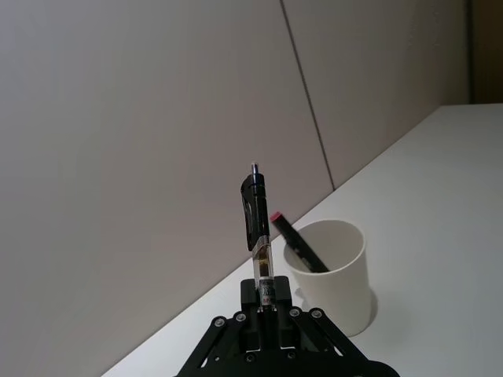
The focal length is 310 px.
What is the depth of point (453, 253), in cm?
39.6
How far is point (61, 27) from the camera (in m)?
0.33
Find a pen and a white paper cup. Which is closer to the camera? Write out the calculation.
Pen: at (254, 184), depth: about 18.9 cm
White paper cup: at (339, 290), depth: about 29.9 cm
Depths: 18.9 < 29.9
Answer: pen
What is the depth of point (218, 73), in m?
0.44
